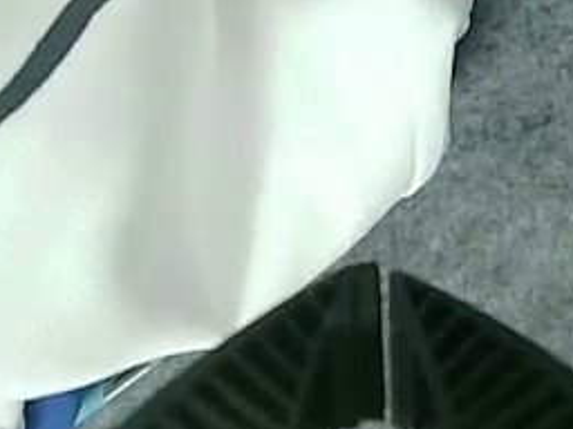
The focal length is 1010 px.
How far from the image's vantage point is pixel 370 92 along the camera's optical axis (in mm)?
180

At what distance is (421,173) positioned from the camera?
0.600ft

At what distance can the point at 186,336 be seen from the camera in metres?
0.175

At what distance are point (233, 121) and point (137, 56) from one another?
0.080 feet

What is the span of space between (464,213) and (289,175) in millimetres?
76

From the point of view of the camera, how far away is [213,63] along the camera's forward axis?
176 mm

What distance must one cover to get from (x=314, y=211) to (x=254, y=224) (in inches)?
0.42

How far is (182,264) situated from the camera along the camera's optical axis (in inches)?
6.76

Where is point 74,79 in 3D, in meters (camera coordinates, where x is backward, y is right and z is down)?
(-0.154, -0.031, -0.020)

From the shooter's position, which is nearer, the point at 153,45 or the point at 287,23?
the point at 153,45

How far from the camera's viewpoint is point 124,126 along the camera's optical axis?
0.523ft

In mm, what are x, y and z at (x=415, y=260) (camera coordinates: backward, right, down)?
(-249, 31, 11)

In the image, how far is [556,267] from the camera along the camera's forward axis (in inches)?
9.54

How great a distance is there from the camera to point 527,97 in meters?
0.232

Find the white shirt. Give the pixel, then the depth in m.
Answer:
[21,81], 0.150 m

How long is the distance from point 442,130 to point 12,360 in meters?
0.080
